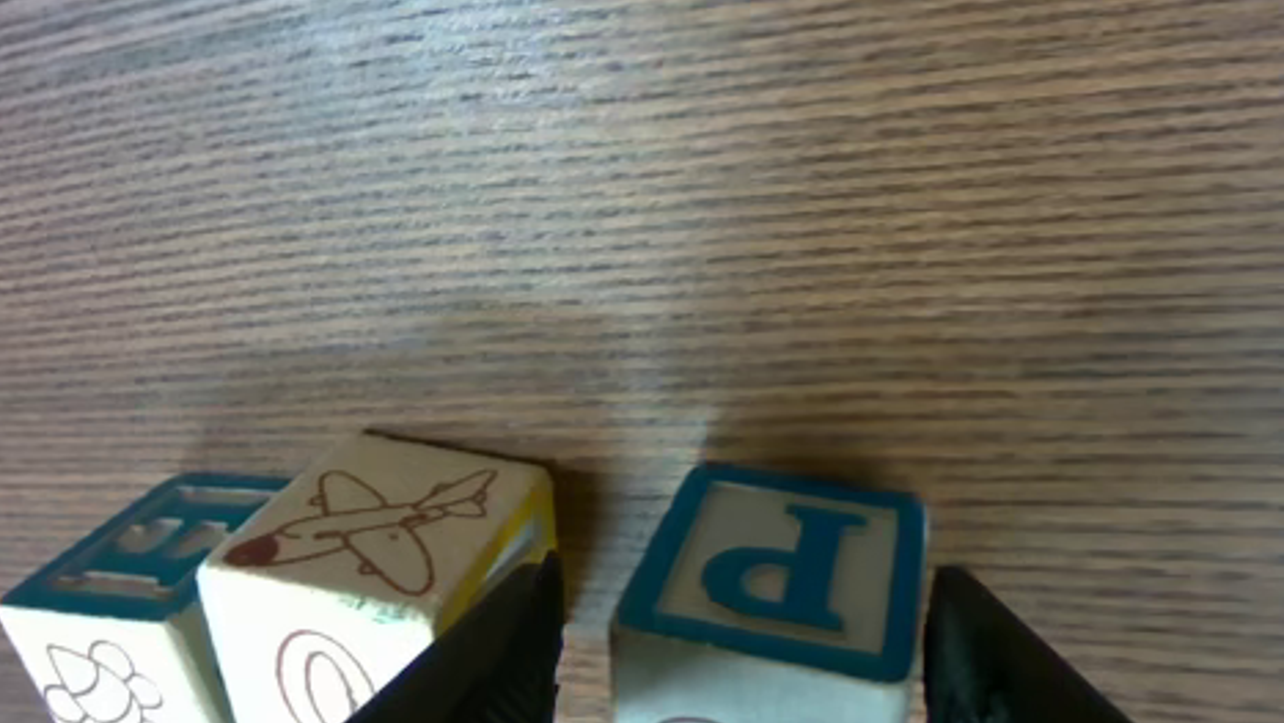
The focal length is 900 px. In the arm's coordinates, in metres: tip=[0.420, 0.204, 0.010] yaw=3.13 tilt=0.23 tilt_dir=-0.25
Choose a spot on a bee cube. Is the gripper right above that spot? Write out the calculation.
Bee cube: at (105, 628)
Where the gripper would land: (740, 608)
Error right in the image ≈ -0.078 m
Error up in the image ≈ -0.012 m
Image right, in the arm's axes = (cos(yaw), sin(yaw)) = (cos(3.13), sin(3.13)) = (-1.000, 0.012)
Image up, in the arm's axes = (-sin(yaw), cos(yaw)) = (-0.012, -1.000)
Move = error right × image right + error up × image up = -0.078 × (-1.000, 0.012) + (-0.012) × (-0.012, -1.000) = (0.078, 0.011) m
Goal = tip + move = (0.420, 0.204) + (0.078, 0.011) = (0.498, 0.215) m
Distance to move = √(0.078² + 0.011²) = 0.079 m
Lined up (within 0.02 m)? 0.079 ≥ 0.02, so no
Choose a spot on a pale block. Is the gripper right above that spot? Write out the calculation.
Pale block: at (405, 520)
Where the gripper would land: (740, 608)
Error right in the image ≈ -0.043 m
Error up in the image ≈ 0.001 m
Image right, in the arm's axes = (cos(yaw), sin(yaw)) = (cos(3.13), sin(3.13)) = (-1.000, 0.012)
Image up, in the arm's axes = (-sin(yaw), cos(yaw)) = (-0.012, -1.000)
Move = error right × image right + error up × image up = -0.043 × (-1.000, 0.012) + 0.001 × (-0.012, -1.000) = (0.043, -0.002) m
Goal = tip + move = (0.420, 0.204) + (0.043, -0.002) = (0.463, 0.202) m
Distance to move = √(0.043² + (-0.002)²) = 0.043 m
Lined up (within 0.02 m)? 0.043 ≥ 0.02, so no
